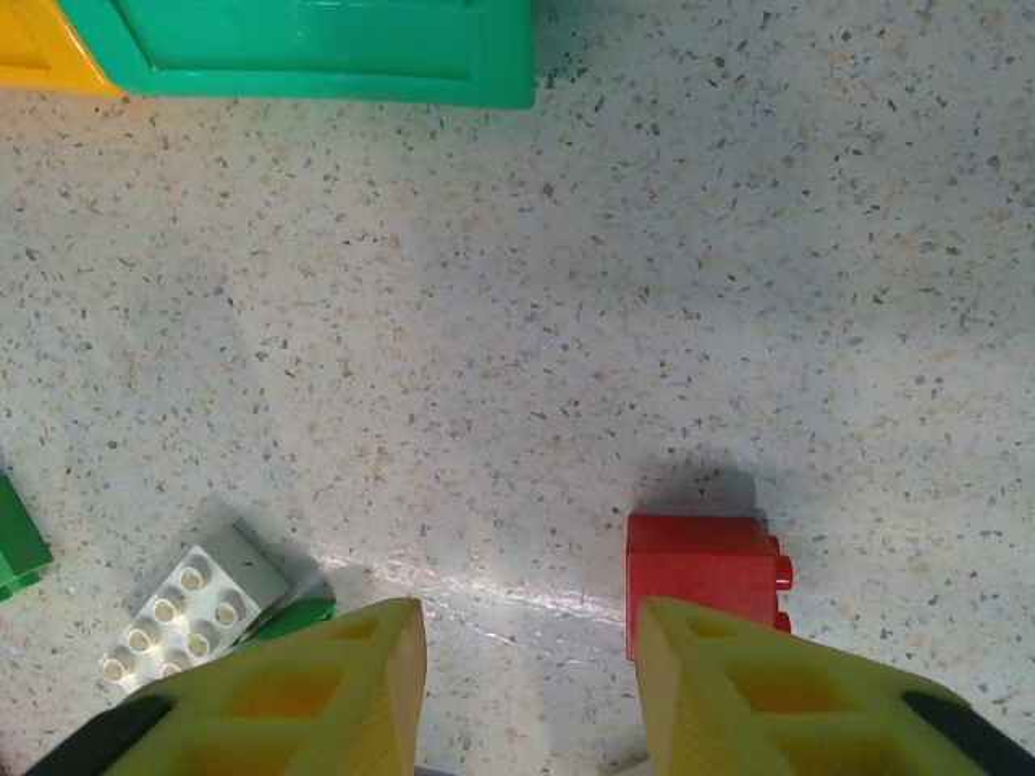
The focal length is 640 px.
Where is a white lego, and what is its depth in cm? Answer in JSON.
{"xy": [188, 602], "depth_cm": 20.9}
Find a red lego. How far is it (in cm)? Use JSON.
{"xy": [697, 558], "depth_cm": 16.4}
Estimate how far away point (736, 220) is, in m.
0.181
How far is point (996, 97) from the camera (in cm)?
16.5
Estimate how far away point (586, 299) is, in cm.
19.2
